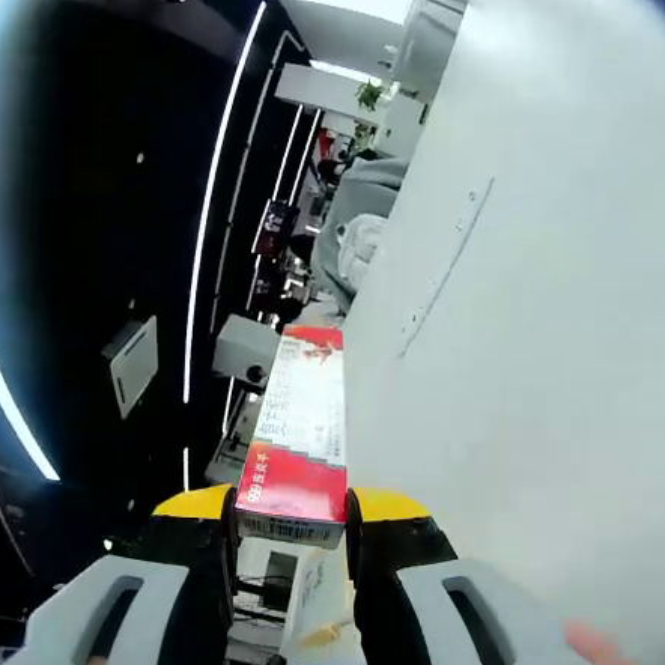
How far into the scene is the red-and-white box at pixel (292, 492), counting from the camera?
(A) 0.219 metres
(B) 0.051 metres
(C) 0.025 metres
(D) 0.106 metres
(D)
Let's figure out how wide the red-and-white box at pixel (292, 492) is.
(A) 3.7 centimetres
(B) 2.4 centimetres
(A)
